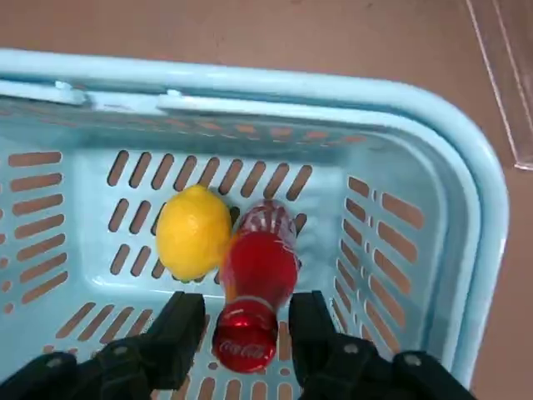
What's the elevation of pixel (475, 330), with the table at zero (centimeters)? 18.0
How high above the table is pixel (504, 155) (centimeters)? 0.0
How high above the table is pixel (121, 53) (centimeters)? 0.0
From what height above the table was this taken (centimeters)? 30.6
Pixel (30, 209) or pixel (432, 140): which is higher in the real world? pixel (432, 140)
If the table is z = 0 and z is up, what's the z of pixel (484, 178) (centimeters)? 18.0
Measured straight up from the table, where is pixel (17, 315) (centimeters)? 8.4
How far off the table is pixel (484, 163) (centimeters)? 18.0
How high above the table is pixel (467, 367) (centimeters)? 18.0
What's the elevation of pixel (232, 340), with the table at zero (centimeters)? 19.0
